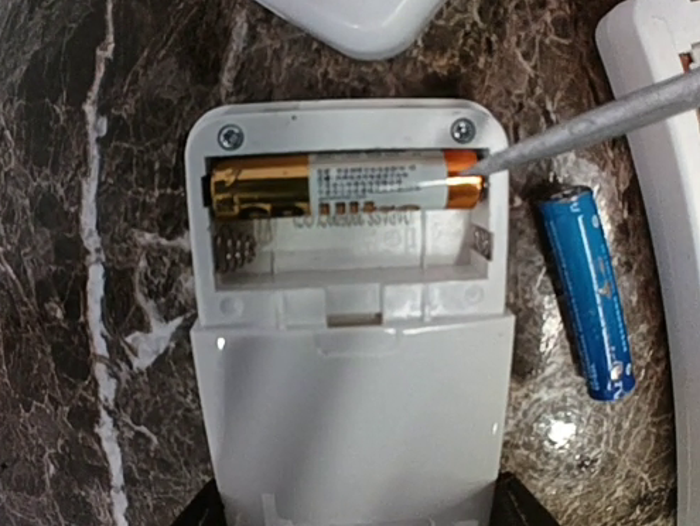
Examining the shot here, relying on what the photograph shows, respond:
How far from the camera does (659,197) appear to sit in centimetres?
7.2

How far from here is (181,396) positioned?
0.108m

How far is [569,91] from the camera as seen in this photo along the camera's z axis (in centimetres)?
8.1

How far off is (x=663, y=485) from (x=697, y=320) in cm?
5.7

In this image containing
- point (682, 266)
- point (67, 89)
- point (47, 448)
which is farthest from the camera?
point (47, 448)

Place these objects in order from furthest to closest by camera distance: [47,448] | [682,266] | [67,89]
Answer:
1. [47,448]
2. [67,89]
3. [682,266]

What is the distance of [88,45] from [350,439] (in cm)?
10.0

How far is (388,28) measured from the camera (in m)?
0.067

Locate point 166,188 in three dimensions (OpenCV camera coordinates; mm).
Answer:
(-39, -15, 96)

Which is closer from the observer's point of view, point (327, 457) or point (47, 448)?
point (327, 457)

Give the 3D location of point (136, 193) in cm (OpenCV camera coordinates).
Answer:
(-4.6, -1.5, 9.8)

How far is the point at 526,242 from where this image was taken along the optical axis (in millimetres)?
89

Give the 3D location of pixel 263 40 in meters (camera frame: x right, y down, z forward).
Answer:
(-0.017, -0.043, 0.087)

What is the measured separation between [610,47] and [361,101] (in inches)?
1.75

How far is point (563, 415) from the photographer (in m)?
0.096

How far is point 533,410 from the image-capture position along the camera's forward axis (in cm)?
9.6

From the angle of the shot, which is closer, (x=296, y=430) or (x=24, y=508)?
(x=296, y=430)

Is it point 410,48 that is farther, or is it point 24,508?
point 24,508

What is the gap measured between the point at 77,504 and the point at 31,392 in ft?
0.134

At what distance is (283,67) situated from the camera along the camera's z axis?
0.287 ft

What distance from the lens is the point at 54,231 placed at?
103 millimetres

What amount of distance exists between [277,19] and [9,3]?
0.254ft
